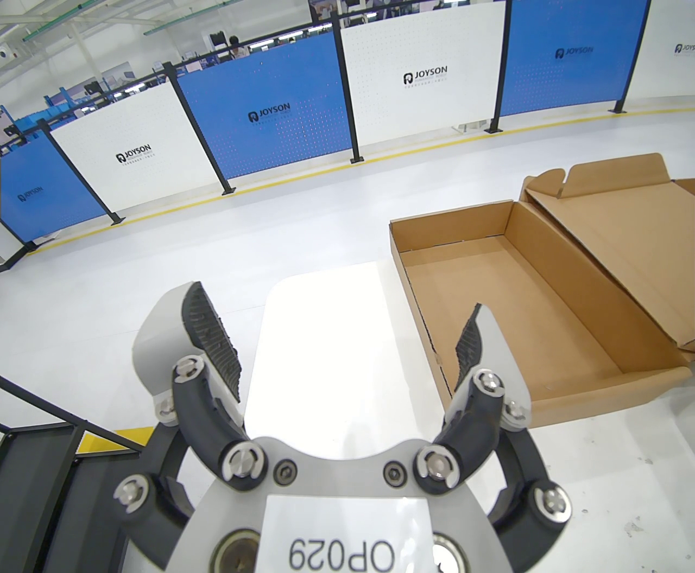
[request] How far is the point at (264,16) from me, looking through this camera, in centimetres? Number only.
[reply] 247.1
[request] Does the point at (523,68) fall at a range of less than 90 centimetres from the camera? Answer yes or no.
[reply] No
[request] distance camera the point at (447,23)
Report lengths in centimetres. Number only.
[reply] 181.3
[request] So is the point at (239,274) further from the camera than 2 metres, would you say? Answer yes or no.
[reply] No
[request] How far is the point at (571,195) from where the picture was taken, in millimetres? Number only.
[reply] 406
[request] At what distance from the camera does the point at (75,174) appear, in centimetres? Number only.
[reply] 222.4
